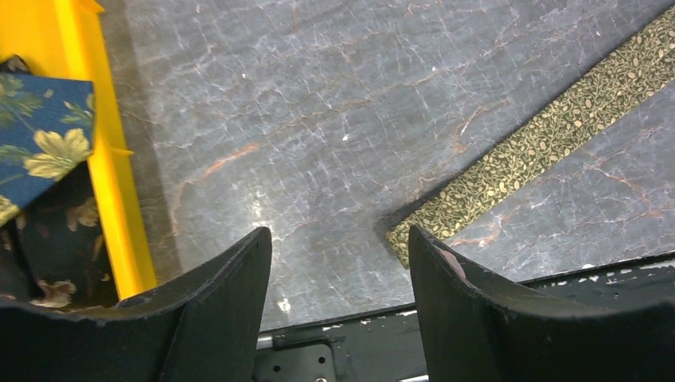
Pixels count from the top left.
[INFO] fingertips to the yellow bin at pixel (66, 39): 24 cm
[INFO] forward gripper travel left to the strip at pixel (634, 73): 21 cm
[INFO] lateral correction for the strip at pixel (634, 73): Right
